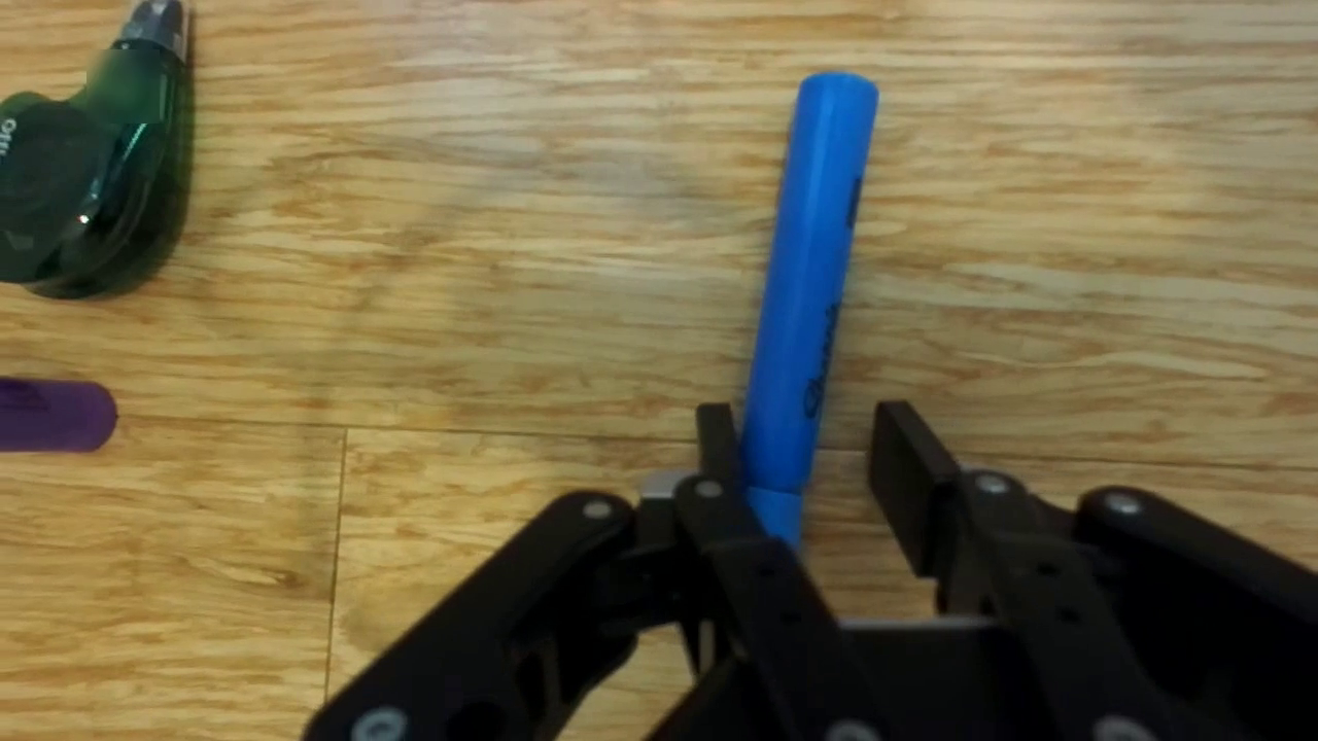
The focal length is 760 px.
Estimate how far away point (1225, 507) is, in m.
0.164
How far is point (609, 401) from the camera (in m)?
0.183
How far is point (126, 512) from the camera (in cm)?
19.5
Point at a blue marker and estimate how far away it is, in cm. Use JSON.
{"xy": [839, 96], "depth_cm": 16.3}
